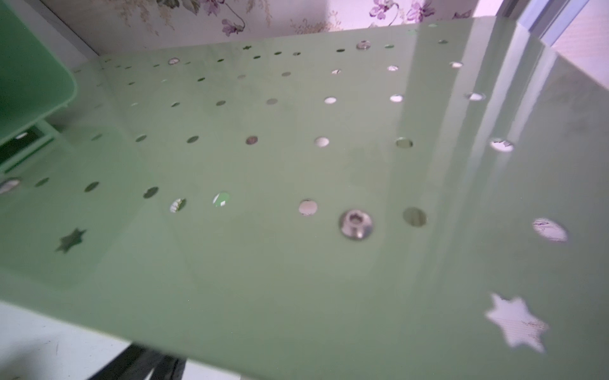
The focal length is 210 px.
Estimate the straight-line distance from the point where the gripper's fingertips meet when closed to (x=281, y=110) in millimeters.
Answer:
86

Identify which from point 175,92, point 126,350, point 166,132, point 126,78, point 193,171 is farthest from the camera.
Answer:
point 126,78

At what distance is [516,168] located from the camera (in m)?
0.065

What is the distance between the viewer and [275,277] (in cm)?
5.4

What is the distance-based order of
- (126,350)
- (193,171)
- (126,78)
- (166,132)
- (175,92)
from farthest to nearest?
1. (126,78)
2. (175,92)
3. (166,132)
4. (193,171)
5. (126,350)

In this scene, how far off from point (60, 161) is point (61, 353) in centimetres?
22.9

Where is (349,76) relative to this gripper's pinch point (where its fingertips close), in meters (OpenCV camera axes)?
(0.026, -0.107, 0.021)

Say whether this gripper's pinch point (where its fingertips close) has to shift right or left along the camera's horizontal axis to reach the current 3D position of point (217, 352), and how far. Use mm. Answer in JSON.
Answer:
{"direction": "left", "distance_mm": 18}

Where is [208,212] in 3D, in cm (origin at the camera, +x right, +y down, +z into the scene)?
(-3.0, 0.8, 7.0)

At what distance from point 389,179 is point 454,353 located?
42 millimetres

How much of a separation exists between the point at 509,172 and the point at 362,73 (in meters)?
0.080

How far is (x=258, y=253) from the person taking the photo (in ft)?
0.191

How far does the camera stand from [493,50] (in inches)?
4.42

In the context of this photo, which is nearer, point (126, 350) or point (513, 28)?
point (126, 350)

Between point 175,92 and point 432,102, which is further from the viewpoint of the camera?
point 175,92

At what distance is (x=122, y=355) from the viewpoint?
6.4 cm

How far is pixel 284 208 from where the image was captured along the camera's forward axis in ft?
0.219

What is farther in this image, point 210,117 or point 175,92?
point 175,92

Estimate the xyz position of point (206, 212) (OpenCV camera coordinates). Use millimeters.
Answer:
(-31, 8, 70)

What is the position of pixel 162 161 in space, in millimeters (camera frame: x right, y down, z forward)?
(-59, -10, 91)

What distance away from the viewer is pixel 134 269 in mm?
61

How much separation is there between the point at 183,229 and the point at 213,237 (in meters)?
0.012

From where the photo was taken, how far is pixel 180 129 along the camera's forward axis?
0.106 m

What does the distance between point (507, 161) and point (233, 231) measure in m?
0.087

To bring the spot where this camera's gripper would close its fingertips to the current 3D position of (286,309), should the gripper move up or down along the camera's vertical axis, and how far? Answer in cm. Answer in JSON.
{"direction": "up", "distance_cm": 2.4}

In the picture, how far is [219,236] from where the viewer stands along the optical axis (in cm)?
6.4
